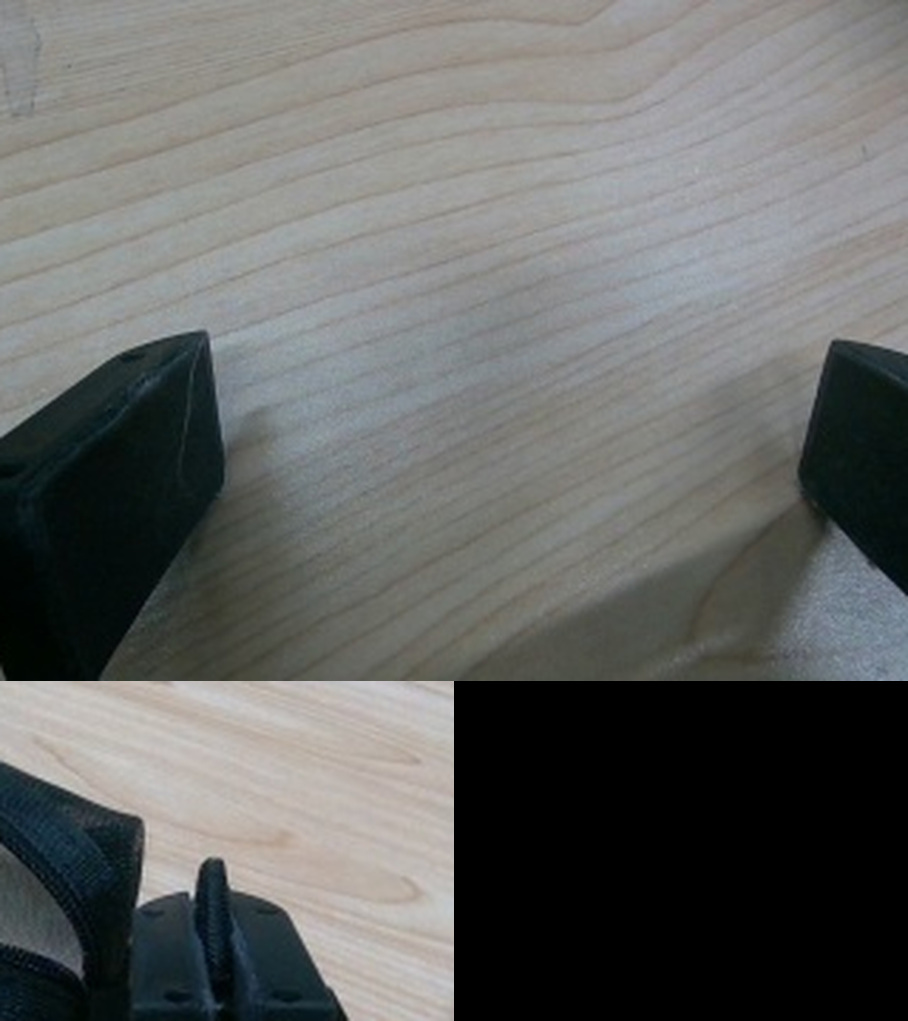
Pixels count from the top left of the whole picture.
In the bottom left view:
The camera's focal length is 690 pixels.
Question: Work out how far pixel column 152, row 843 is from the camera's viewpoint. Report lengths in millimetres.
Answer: Looking through the camera, pixel column 152, row 843 is about 215 mm away.

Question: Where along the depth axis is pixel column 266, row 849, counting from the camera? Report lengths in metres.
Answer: The estimated depth of pixel column 266, row 849 from the camera is 0.218 m.

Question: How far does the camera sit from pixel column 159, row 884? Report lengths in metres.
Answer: From the viewpoint of this photo, pixel column 159, row 884 is 0.202 m away.

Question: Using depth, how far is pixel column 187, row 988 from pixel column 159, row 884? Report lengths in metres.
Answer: Pixel column 187, row 988 and pixel column 159, row 884 are 0.124 m apart.

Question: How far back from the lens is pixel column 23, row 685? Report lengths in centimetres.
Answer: From the lens, pixel column 23, row 685 is about 27.1 cm away.

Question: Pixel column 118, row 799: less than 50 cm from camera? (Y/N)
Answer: Y

